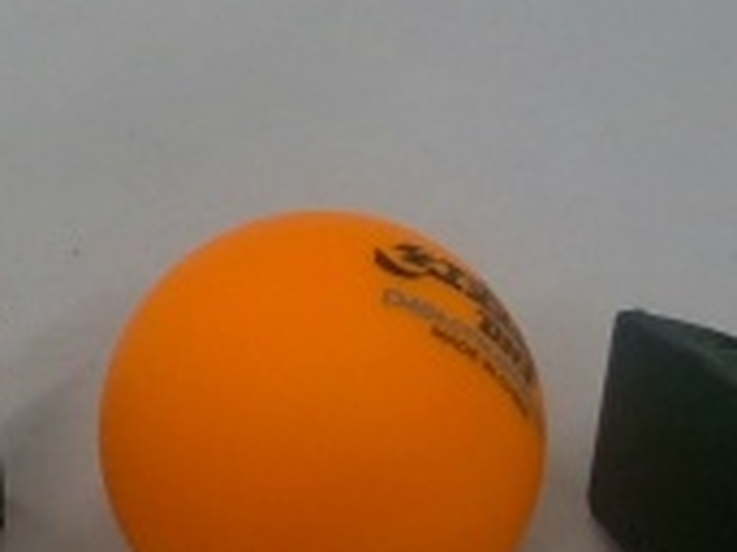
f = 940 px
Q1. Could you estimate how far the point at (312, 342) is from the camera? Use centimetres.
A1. About 7cm

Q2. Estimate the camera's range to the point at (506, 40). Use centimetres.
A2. About 15cm

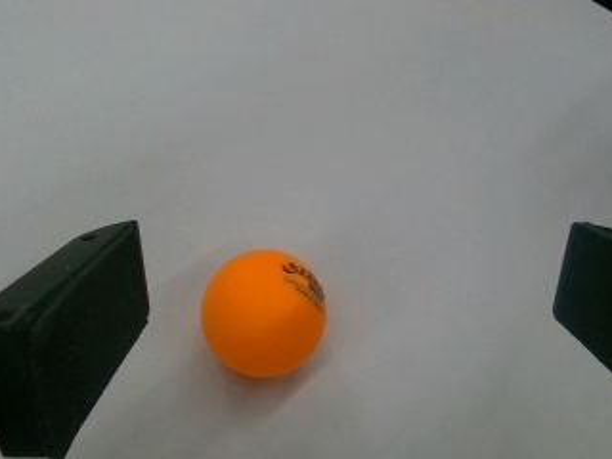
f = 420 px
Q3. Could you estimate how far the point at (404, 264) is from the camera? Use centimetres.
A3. About 18cm

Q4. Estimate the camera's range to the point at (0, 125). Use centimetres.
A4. About 18cm

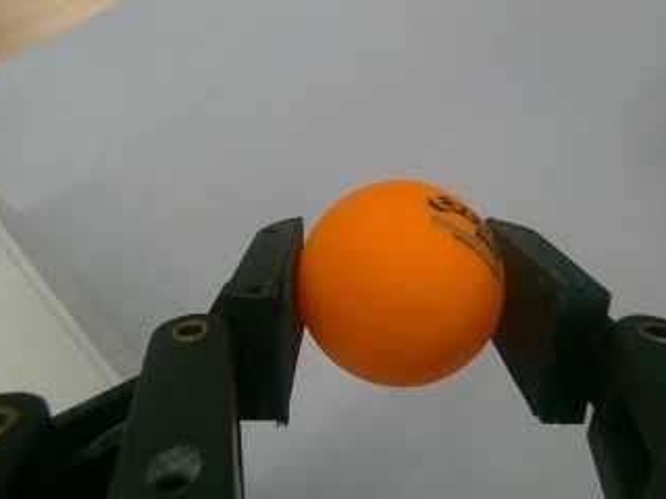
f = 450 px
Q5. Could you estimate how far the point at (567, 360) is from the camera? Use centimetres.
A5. About 7cm

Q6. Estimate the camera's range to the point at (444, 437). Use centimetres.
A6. About 21cm

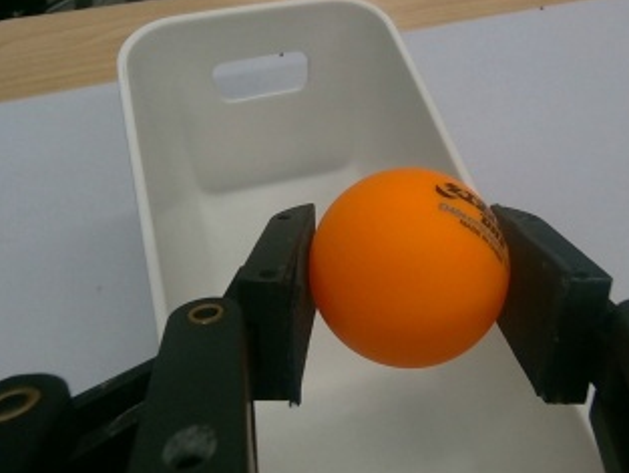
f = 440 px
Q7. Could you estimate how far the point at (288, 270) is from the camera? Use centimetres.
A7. About 8cm

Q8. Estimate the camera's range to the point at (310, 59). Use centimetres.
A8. About 19cm

